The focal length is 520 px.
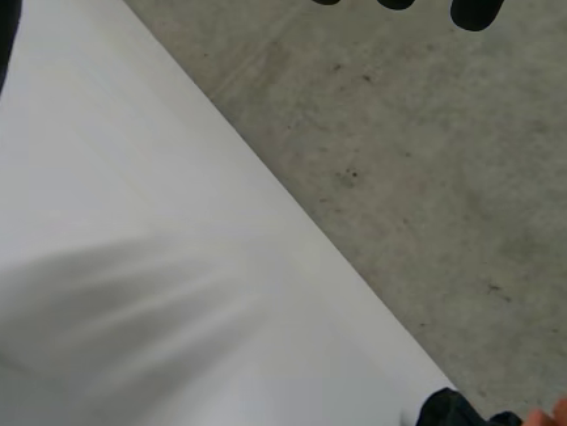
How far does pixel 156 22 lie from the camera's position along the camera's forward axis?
0.723 m

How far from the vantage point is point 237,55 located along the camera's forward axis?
2.267ft

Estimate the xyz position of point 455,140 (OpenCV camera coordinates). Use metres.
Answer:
(0.198, -0.084, 0.615)

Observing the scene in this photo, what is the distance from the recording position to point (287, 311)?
0.414 m

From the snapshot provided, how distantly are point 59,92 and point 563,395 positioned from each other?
0.604 meters

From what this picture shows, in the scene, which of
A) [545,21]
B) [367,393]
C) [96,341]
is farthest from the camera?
[545,21]

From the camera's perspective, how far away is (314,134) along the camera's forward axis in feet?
2.184

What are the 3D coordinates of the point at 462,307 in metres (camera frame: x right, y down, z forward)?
(0.208, 0.109, 0.630)

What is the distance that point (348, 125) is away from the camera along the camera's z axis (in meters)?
0.651

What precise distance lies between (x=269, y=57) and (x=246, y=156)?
141 mm

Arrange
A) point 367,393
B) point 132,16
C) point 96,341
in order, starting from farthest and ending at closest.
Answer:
point 132,16
point 367,393
point 96,341

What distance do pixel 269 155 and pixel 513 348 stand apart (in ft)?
1.205

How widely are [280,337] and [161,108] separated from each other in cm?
28.2

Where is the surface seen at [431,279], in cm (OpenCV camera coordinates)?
(17.5, 7.9, 63.8)

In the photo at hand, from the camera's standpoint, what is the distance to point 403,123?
0.631 meters

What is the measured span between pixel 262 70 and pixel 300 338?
0.406 metres

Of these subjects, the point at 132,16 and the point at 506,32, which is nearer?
the point at 506,32

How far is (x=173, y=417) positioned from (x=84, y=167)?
176mm

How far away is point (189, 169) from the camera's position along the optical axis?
46.5 centimetres

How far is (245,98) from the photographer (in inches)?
27.27

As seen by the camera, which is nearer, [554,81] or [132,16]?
[554,81]

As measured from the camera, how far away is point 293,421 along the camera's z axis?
1.021 feet
